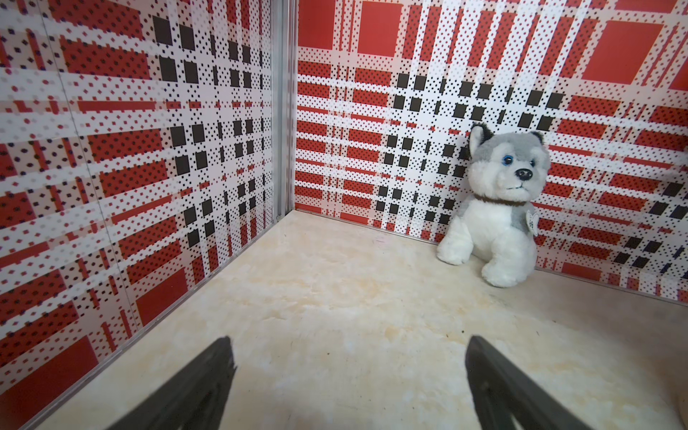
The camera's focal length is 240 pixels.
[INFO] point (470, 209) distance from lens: 16.2 inches
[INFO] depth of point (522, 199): 13.9 inches
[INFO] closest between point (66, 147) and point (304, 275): point (66, 147)
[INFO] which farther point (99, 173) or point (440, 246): point (440, 246)
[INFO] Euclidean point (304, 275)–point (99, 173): 9.9 inches
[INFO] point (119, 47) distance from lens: 9.0 inches
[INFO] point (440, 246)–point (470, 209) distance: 3.1 inches
